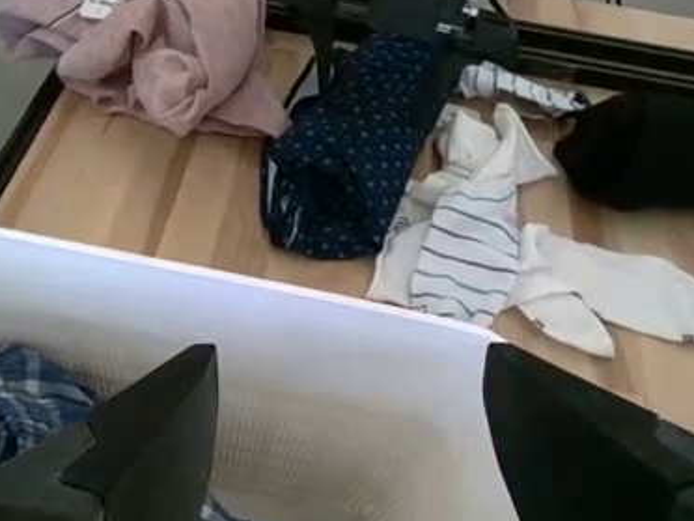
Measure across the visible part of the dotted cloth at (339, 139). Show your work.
Physical size ≈ 10.8 cm
Edges: (294, 119), (411, 171)
Size in pixels = √((411 - 294)² + (171 - 119)²) = 128 px
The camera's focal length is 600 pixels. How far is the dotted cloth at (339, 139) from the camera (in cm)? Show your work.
Depth = focal length · physical size / size in pixels = 600 · 10.8 / 128 = 50.6 cm
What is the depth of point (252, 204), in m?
0.523
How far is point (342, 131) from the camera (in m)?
0.493
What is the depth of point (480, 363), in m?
0.227
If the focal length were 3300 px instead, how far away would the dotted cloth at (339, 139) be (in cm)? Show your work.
Depth = focal length · physical size / size in pixels = 3300 · 10.8 / 128 = 278.4 cm
